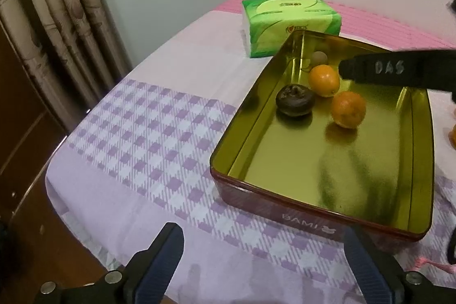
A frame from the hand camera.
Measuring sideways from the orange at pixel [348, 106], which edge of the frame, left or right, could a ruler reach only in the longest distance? left
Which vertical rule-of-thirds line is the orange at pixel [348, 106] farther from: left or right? left
